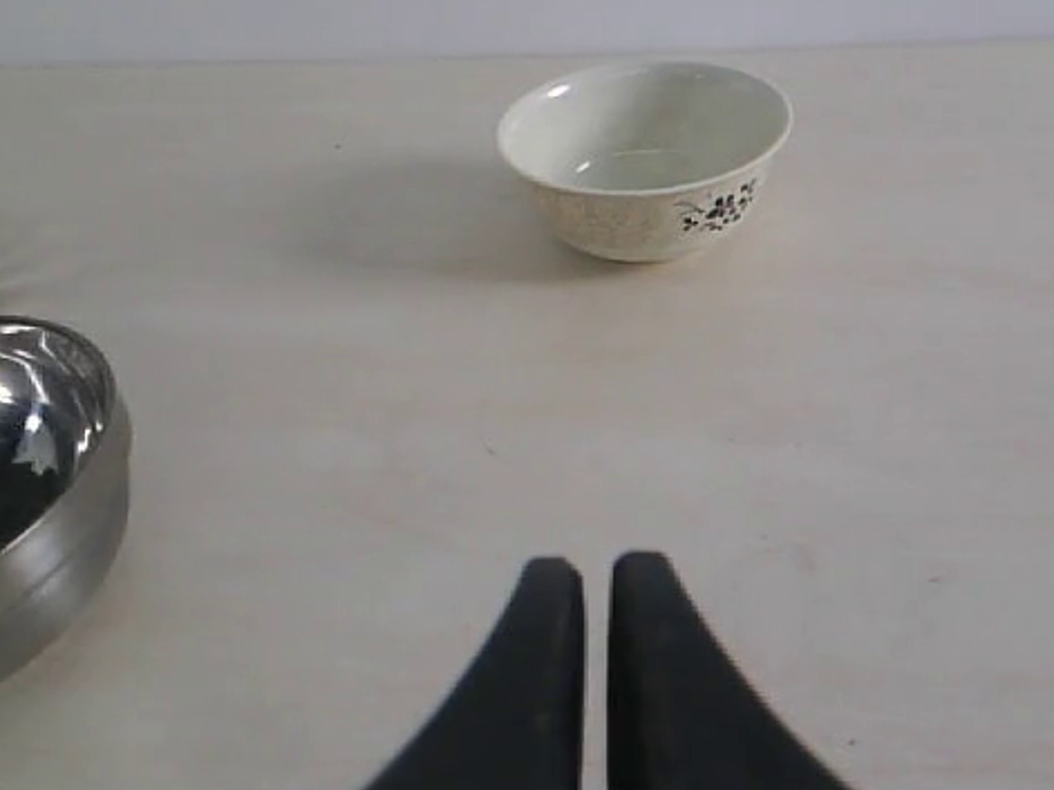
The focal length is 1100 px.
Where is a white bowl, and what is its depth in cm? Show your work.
Location: (643, 160)
Edge pixels: (509, 162), (770, 162)
Apparent size = 770 − 509 = 261 px
Actual size ≈ 11.4 cm
Distance = focal length × actual size ÷ apparent size = 1100 × 11.4 ÷ 261 = 48.0 cm
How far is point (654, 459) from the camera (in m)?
0.383
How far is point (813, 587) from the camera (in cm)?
33.2
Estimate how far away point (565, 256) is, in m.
0.494
